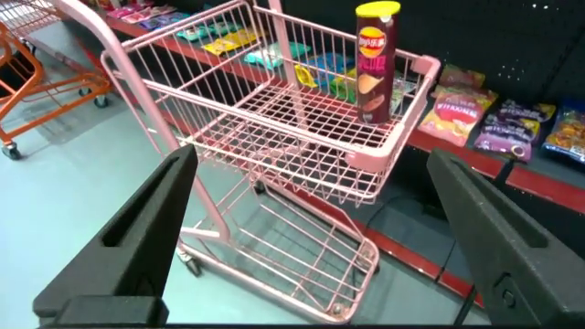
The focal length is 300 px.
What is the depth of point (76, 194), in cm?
133.2
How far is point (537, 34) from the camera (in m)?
0.718
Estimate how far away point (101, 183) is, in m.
1.365
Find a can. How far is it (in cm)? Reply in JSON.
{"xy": [375, 59], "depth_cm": 50.6}
